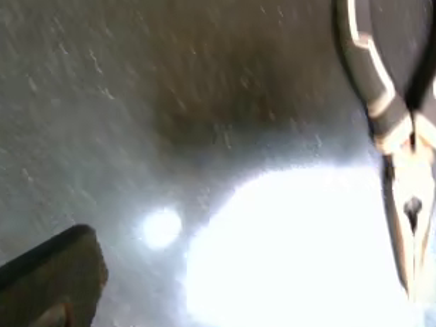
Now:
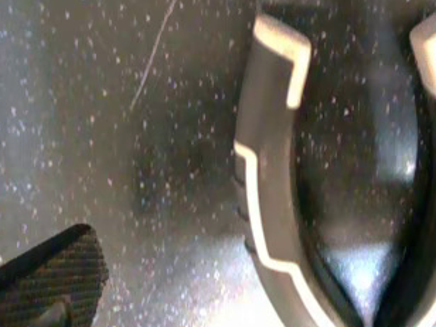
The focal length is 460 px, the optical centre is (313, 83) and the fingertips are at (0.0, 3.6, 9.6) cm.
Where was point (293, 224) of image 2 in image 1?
[370, 23]
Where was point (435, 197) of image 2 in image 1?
out of view
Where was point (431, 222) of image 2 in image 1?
out of view
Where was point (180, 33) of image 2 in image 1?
out of view
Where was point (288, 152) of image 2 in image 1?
out of view
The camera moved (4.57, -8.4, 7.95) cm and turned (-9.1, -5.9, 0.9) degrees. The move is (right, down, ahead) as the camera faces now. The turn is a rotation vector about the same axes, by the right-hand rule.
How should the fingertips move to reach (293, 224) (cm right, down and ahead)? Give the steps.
Match in image 1: (370, 23)
Lens distortion: small
Corrected for the turn = (370, 23) rotated by (9.1, 5.9, -0.9) degrees = (420, -57)
Shift in y = -57 − 224 = -281 px
Pixels from centre = -57 − 83 = -140 px
Depth = (focal length × move down − pixels from centre × move ahead) / shift = (460 × (-8.4) − (-140) × 7.95) / (-281) = (-3864 − (-1113)) / (-281) = -2751 / (-281) = 9.8 cm
Right of the camera = (x − centre x) × depth / focal length = (293 − 313) × 9.8 / 460 = -0.4 cm
Down from the camera = (y − centre y) × depth / focal length = (224 − 83) × 9.8 / 460 = 3.0 cm
From the fingertips = (right, down, depth) − fingertips = (-0.4, 3.0, 9.8) − (0.0, 3.6, 9.6) = (-0.4, -0.6, 0.2) cm
Between the fingers? yes
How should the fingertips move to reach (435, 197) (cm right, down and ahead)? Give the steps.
Match in image 1: out of view, so can't triangulate
Estimated depth ≈ 10.5 cm
Right of the camera = (x − centre x) × depth / focal length = (435 − 313) × 10.5 / 460 = 2.8 cm
Down from the camera = (y − centre y) × depth / focal length = (197 − 83) × 10.5 / 460 = 2.6 cm
From the fingertips = (right, down, depth) − fingertips = (2.8, 2.6, 10.5) − (0.0, 3.6, 9.6) = (2.8, -1.0, 0.9) cm
Between the fingers? maybe
